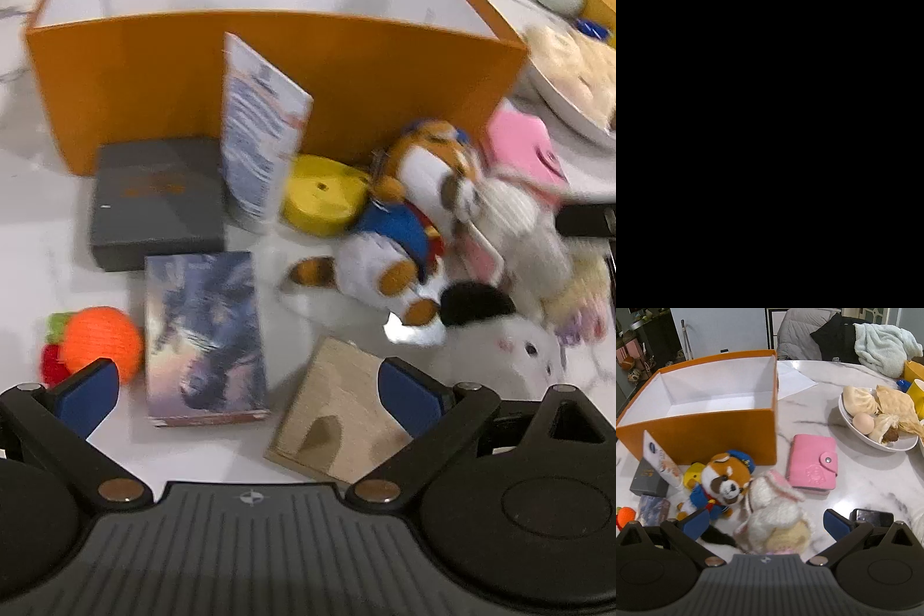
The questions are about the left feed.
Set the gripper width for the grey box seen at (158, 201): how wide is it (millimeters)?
73

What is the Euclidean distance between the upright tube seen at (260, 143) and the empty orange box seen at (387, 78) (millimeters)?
89

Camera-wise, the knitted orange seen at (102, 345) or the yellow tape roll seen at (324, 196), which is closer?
knitted orange

